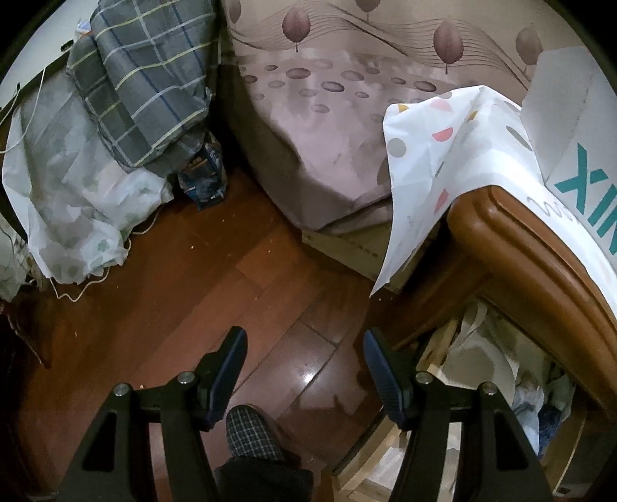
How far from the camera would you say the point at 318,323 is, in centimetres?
That's 54.6 cm.
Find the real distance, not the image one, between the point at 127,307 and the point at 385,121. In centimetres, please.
Best guess: 81.6 cm.
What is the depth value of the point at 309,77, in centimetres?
36.4 cm.
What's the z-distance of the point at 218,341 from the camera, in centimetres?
It's 53.1 cm away.
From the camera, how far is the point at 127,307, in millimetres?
Maybe 579 mm.
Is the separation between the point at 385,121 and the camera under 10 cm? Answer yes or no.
no
